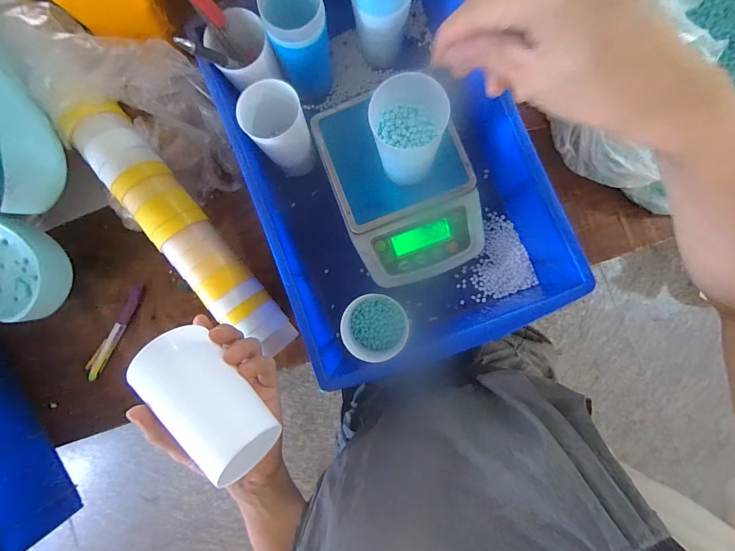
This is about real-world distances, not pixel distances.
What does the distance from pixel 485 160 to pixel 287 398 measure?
4.122 ft

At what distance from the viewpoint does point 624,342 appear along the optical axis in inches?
48.88

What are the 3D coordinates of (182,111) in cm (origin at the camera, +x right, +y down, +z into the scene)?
(-21.1, -18.7, 38.3)

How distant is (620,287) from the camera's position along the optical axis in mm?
1238

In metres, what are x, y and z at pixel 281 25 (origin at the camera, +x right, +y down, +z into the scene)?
(-0.080, -0.235, 0.314)

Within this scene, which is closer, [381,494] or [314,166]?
[381,494]

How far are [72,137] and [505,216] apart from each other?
1.597ft

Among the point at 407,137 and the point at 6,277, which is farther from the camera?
the point at 6,277

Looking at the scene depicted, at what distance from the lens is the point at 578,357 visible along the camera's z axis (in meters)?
1.267

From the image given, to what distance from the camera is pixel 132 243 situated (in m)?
0.450

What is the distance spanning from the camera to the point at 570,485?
185 mm

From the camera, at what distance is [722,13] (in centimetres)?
37.9

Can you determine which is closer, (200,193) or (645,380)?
(200,193)

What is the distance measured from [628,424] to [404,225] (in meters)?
1.389

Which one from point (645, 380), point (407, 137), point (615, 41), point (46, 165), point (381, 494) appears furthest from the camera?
point (645, 380)

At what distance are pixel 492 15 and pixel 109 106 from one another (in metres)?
0.393

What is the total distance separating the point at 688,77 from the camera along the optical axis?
15.2 centimetres

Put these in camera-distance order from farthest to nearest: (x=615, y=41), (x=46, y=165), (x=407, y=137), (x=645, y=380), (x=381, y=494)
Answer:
1. (x=645, y=380)
2. (x=46, y=165)
3. (x=407, y=137)
4. (x=381, y=494)
5. (x=615, y=41)

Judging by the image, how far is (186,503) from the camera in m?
1.387

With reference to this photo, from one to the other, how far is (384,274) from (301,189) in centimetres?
15.4

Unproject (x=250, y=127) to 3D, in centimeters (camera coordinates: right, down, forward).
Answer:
(-12.5, -15.9, 35.9)

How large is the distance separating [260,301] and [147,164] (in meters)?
0.186

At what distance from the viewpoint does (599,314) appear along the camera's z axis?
1.251 metres
